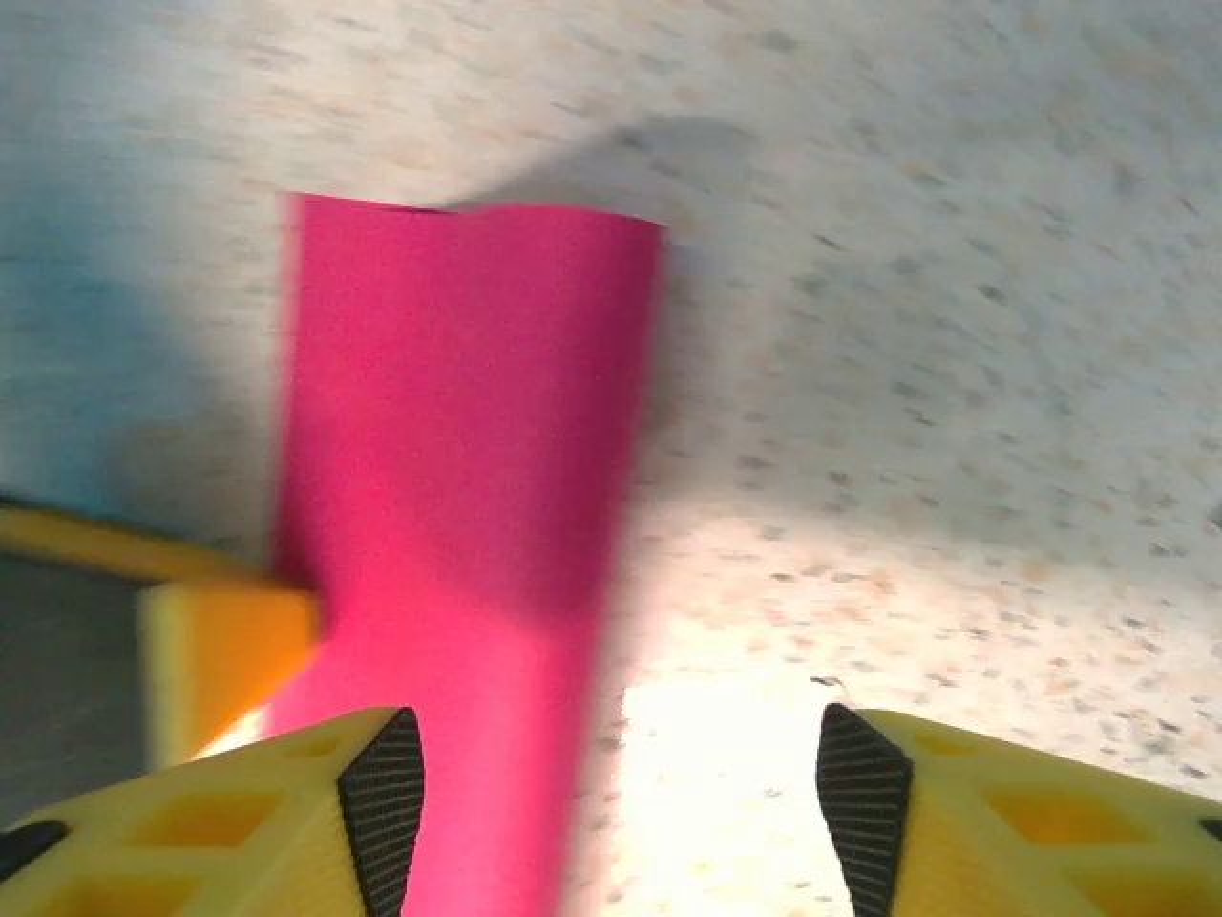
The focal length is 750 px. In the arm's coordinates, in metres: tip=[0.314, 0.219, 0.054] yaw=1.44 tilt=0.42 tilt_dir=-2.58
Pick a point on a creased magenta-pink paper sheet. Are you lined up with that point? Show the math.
Creased magenta-pink paper sheet: at (468, 363)
Where the gripper would land: (696, 616)
Offset right in the picture ≈ -0.042 m
Offset up in the picture ≈ 0.047 m
Picture right, in the arm's axes = (cos(yaw), sin(yaw)) = (cos(1.44), sin(1.44)) = (0.130, 0.991)
Picture up, in the arm's axes = (-sin(yaw), cos(yaw)) = (-0.991, 0.130)
Move = offset right × picture right + offset up × picture up = -0.042 × (0.130, 0.991) + 0.047 × (-0.991, 0.130) = (-0.052, -0.036) m
Target = tip + move = (0.314, 0.219) + (-0.052, -0.036) = (0.262, 0.183) m
Length of the move = √((-0.052)² + (-0.036)²) = 0.063 m
Lined up (within 0.02 m)? 0.063 ≥ 0.02, so no
